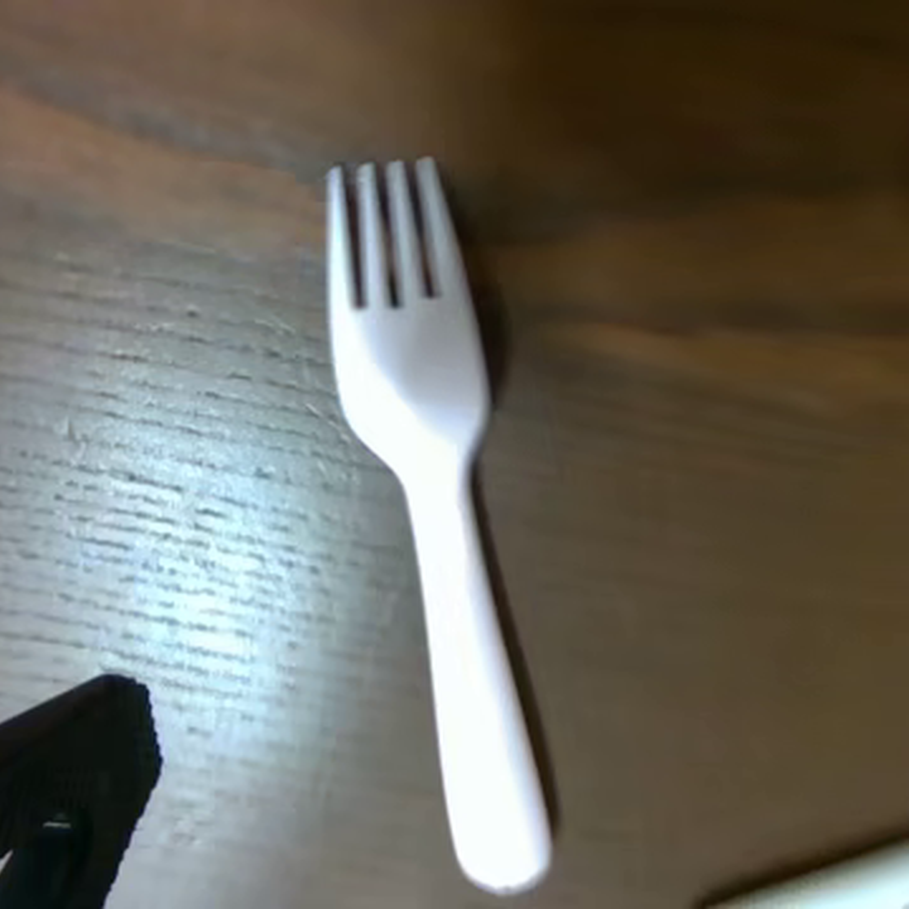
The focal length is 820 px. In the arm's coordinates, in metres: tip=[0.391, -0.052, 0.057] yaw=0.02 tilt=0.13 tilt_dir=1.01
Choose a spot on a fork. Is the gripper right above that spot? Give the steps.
Fork: pixel (405, 342)
Where the gripper would land: (506, 520)
Gap right in the picture ≈ -0.017 m
Gap up in the picture ≈ 0.037 m
Picture right, in the arm's axes = (cos(yaw), sin(yaw)) = (cos(0.02), sin(0.02)) = (1.000, 0.020)
Picture up, in the arm's axes = (-sin(yaw), cos(yaw)) = (-0.020, 1.000)
Move = gap right * picture right + gap up * picture up = -0.017 * (1.000, 0.020) + 0.037 * (-0.020, 1.000) = (-0.018, 0.037) m
New position = tip + move = (0.391, -0.052) + (-0.018, 0.037) = (0.373, -0.015) m
Distance to move = sqrt((-0.018)^2 + 0.037^2) = 0.041 m
Lined up (within 0.02 m)? 0.041 >= 0.02, so no
